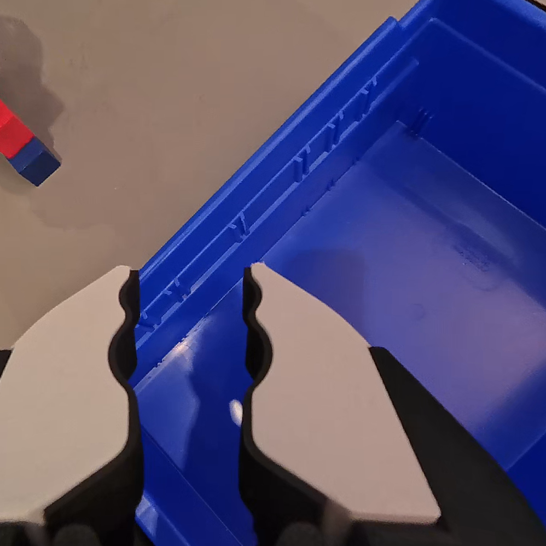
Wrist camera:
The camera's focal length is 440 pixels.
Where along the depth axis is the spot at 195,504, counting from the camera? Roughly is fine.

The camera is 25cm from the spot at 195,504.

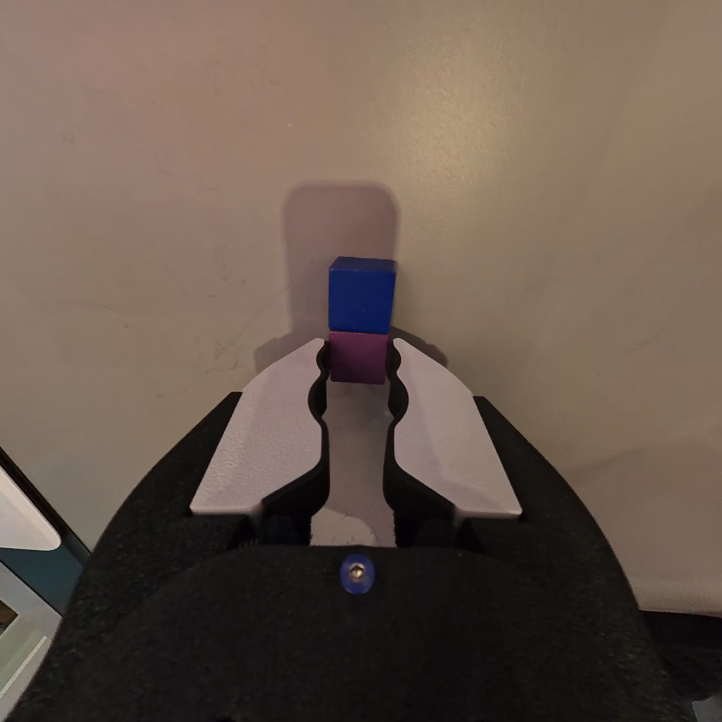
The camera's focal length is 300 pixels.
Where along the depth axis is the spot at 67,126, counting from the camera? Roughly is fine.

The camera is 12cm from the spot at 67,126.

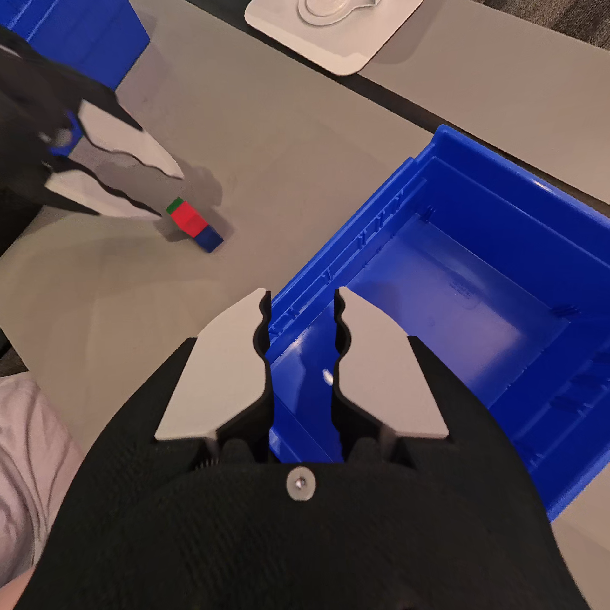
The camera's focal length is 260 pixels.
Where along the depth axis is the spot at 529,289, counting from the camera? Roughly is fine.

The camera is 25cm from the spot at 529,289.

